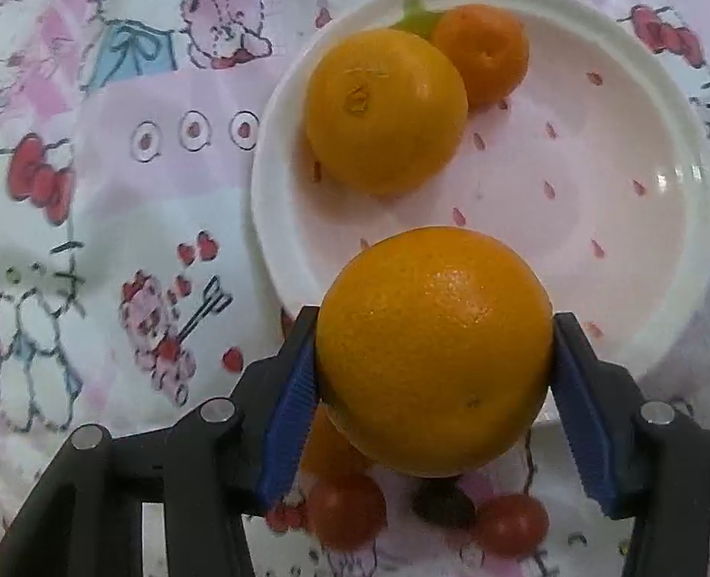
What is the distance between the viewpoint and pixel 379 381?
0.097m

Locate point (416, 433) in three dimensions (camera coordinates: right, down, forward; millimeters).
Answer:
(12, 31, 98)

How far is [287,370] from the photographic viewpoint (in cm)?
9.7

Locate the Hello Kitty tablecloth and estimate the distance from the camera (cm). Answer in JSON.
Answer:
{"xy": [53, 171], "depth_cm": 17.8}

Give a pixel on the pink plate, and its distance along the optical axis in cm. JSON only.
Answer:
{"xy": [586, 186], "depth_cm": 19.1}

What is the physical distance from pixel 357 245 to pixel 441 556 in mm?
140

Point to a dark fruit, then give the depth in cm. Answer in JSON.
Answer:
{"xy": [443, 506], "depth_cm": 17.0}

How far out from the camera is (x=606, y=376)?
3.28 inches

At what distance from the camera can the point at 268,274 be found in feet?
0.597

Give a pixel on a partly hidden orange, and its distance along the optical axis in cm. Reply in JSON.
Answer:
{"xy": [327, 449], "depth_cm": 15.6}

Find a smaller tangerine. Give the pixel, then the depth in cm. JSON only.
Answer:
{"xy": [481, 54], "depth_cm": 17.0}

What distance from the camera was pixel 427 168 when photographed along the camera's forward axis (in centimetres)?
16.1

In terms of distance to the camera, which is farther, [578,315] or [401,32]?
[578,315]

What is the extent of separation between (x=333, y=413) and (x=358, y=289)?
0.104ft

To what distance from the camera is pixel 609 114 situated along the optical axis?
0.620ft

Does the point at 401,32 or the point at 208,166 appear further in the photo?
the point at 208,166

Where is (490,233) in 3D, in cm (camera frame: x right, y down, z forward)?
(5.7, -2.3, 19.2)

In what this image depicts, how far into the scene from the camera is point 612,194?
0.188 meters

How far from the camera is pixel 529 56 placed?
0.176m

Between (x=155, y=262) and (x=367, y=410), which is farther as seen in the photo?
(x=155, y=262)

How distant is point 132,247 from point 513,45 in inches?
7.10

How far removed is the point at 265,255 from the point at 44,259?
0.343 ft
